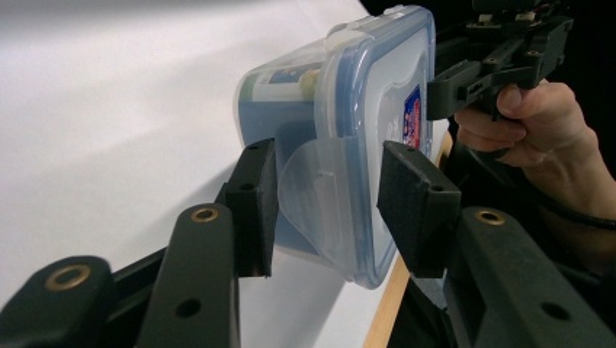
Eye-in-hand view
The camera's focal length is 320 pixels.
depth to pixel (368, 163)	114 millimetres
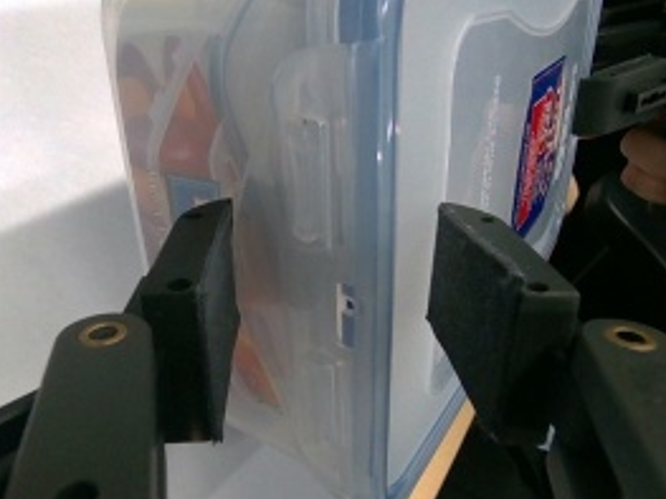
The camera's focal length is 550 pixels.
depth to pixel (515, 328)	82 millimetres
